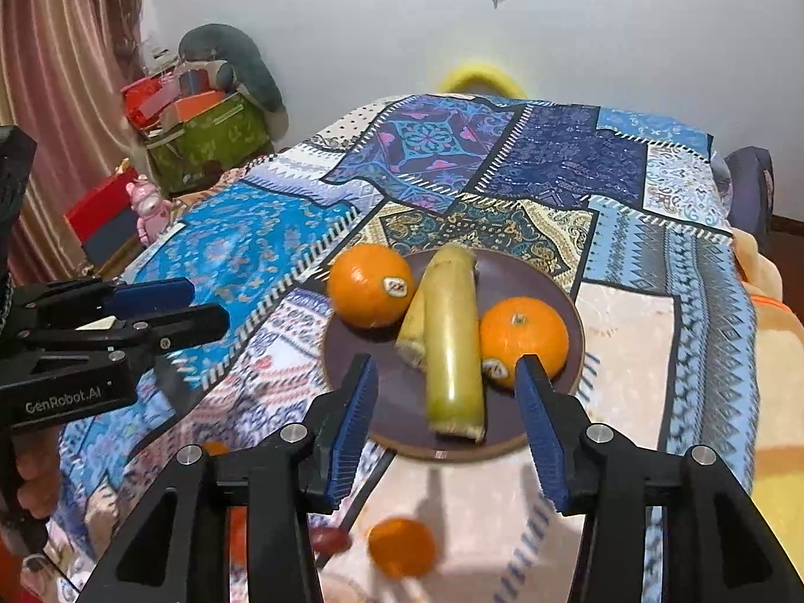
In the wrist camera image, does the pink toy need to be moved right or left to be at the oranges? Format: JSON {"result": "right"}
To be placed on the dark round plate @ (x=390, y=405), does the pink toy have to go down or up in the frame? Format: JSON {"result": "down"}
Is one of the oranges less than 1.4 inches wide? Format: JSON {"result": false}
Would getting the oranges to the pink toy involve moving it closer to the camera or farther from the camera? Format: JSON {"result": "farther"}
